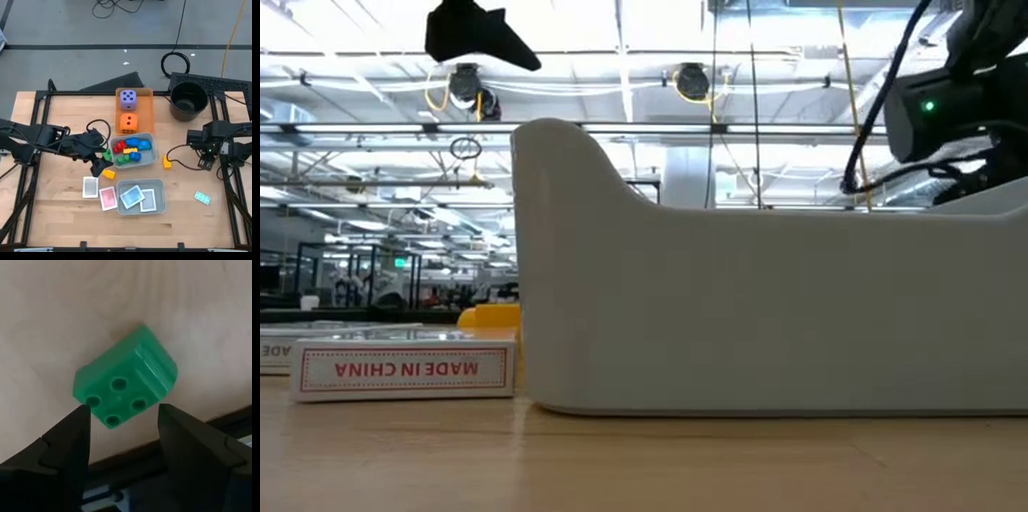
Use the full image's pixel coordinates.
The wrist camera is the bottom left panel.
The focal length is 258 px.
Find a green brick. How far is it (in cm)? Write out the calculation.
Position in the image: (127, 376)
Edges: (104, 351), (146, 409)
Apparent size = √((146 − 104)² + (409 − 351)²) = 72 px
Physical size ≈ 3.6 cm
Depth = focal length × physical size ÷ apparent size = 258 × 3.6 ÷ 72 = 12.9 cm
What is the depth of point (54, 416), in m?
0.163
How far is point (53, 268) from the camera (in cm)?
11.6
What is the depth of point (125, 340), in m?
0.130
